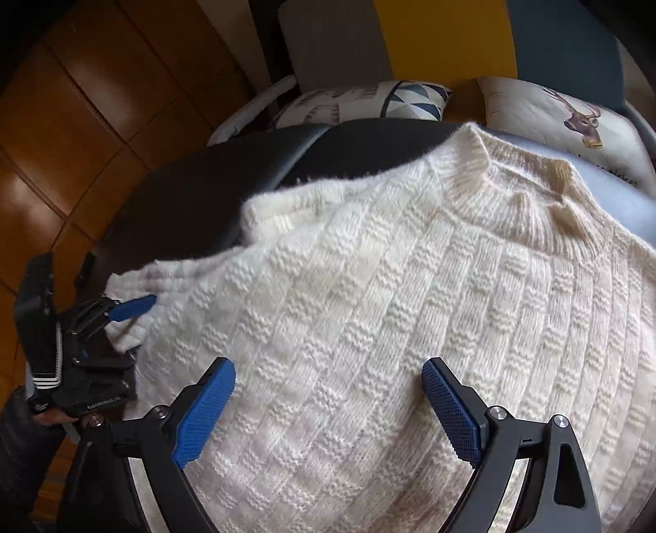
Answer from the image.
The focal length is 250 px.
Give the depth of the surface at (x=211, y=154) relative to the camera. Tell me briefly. The camera depth at the surface at (x=211, y=154) is 42.9 cm.
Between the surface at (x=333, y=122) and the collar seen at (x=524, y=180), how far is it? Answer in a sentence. Going straight from the collar seen at (x=524, y=180) to the surface at (x=333, y=122) covers 52.1 cm.
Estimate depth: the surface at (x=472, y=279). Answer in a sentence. Looking through the camera, the surface at (x=472, y=279) is about 12.7 cm away.
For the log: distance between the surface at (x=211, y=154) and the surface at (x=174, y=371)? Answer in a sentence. distance from the surface at (x=211, y=154) to the surface at (x=174, y=371) is roughly 45.1 cm
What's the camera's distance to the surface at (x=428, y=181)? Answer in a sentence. Judging by eye, the surface at (x=428, y=181) is 16.3 cm from the camera.
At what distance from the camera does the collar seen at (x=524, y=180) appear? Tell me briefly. The collar seen at (x=524, y=180) sits 14.0 cm from the camera.
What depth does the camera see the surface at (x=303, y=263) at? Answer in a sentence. From the viewpoint of this photo, the surface at (x=303, y=263) is 15.1 cm away.
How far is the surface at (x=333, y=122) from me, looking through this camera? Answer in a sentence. Along the camera's viewing axis, the surface at (x=333, y=122) is 52.7 cm out.
